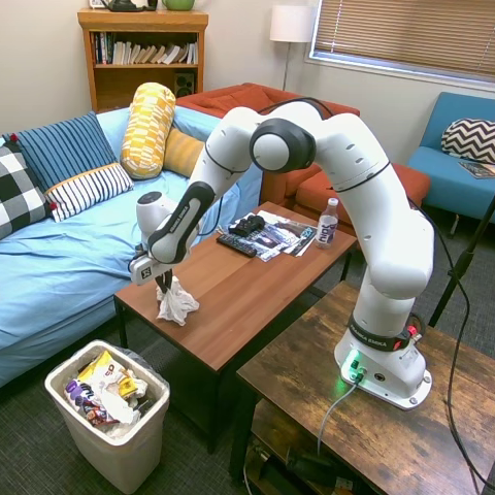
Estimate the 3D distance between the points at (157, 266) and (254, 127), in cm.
51.9
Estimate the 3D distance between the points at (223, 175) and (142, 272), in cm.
40.6
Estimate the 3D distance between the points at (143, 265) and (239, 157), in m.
0.44
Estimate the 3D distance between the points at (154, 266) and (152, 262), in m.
0.02
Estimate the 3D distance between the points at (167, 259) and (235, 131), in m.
0.35
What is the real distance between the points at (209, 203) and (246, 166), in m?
0.11
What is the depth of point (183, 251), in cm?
99.5
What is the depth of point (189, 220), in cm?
94.3
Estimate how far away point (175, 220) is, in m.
0.95
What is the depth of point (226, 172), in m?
0.89
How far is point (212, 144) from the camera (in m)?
0.88
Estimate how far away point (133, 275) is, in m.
1.16
